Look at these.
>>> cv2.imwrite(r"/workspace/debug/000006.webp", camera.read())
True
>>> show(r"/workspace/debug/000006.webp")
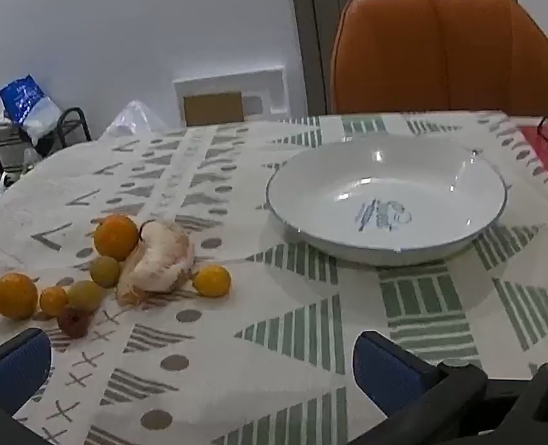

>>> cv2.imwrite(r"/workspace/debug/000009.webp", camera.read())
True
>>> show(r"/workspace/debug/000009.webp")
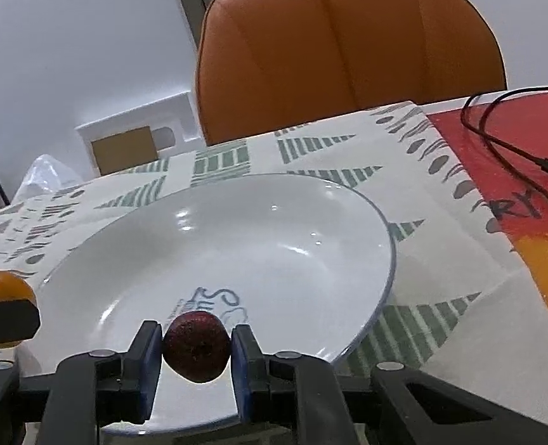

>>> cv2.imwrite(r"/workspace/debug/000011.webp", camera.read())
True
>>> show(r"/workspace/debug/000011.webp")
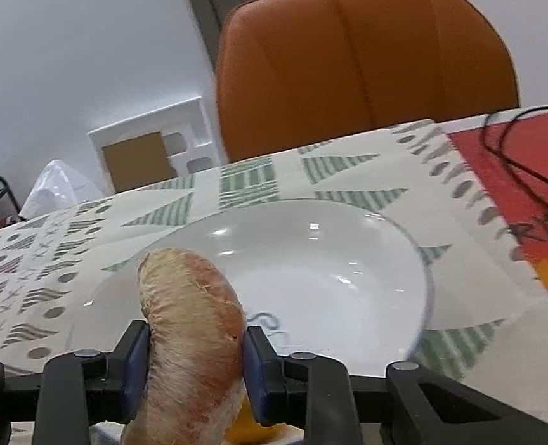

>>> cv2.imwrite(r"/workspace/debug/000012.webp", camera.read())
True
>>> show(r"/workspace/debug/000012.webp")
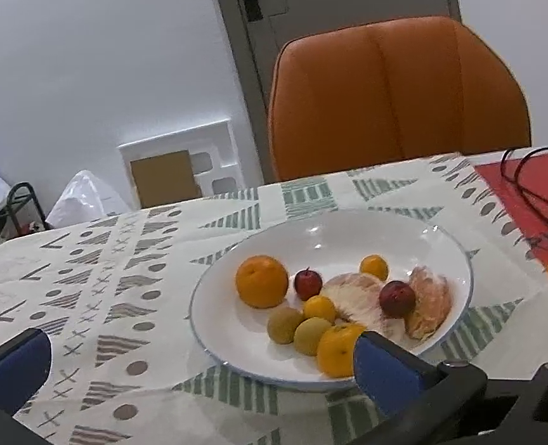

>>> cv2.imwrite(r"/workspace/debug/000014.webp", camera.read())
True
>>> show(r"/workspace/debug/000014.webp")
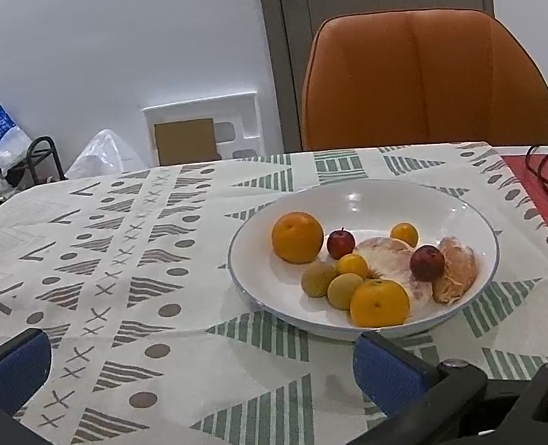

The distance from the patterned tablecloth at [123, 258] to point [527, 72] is 29 inches.
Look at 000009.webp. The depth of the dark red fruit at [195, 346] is 5 inches.
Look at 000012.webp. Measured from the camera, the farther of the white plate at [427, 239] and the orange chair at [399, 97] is the orange chair.
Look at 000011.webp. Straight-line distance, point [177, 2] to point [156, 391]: 65 inches.
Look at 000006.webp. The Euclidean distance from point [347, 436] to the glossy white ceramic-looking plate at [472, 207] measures 9 inches.
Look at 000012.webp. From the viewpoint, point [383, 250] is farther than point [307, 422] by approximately 5 inches.
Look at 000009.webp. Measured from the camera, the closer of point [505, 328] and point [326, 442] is point [326, 442].
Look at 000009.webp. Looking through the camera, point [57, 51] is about 61 inches away.
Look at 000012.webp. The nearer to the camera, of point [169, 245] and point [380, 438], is point [380, 438].
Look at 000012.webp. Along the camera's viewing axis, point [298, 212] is 21 inches out.
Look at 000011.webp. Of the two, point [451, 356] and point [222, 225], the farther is point [222, 225].
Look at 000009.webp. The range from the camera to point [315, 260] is 11 inches.
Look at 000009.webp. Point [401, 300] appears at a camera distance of 9 inches.
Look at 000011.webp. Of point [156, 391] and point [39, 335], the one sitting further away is point [39, 335].
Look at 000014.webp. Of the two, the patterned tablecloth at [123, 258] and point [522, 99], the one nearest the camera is the patterned tablecloth at [123, 258].
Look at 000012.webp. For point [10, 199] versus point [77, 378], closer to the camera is point [77, 378].
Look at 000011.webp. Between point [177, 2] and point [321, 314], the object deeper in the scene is point [177, 2].
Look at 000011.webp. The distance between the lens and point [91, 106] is 66 inches.
